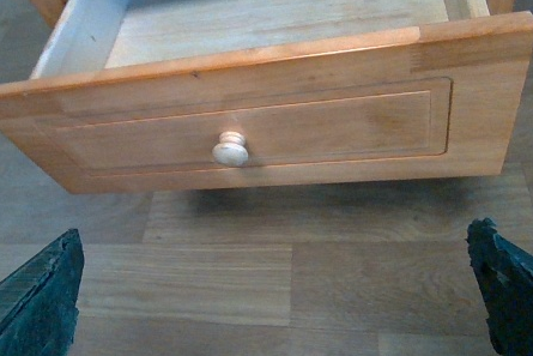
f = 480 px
1. Say whether the round knob located at <230, 152> is less than 100mm from the pincer tips. Answer in JSON.
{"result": false}
2. What's the forward offset of the drawer located at <187, 43> from the fingertips along the tool axis? Report lengths in millimeters. Answer in JSON.
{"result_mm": 383}
3. For alignment with the drawer located at <187, 43>, would you move the gripper left or right? Answer in JSON.
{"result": "left"}
